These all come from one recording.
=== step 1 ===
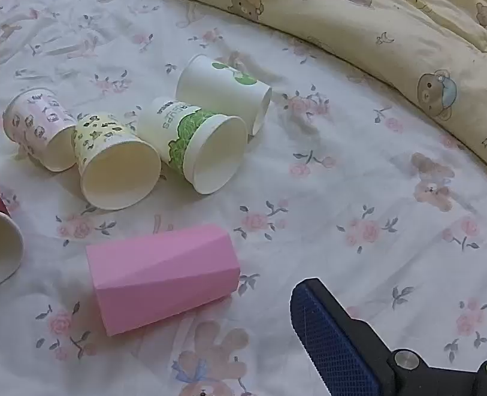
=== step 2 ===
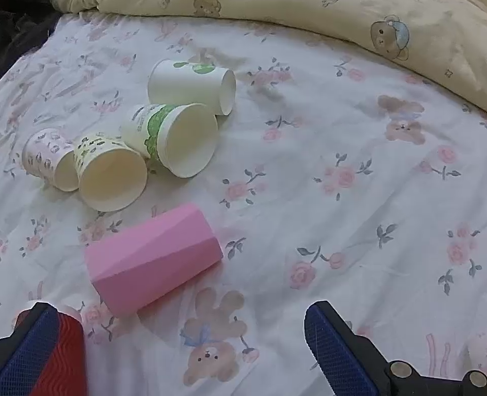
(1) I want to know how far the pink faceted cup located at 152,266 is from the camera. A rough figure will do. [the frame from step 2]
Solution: 8 in
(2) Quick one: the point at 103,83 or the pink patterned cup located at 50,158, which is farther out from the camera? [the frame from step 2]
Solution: The point at 103,83
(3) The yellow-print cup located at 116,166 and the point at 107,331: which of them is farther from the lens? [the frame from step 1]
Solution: The yellow-print cup located at 116,166
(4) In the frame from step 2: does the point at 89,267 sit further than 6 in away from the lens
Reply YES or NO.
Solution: YES
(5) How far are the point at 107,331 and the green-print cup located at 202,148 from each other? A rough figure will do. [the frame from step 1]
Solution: 6 in
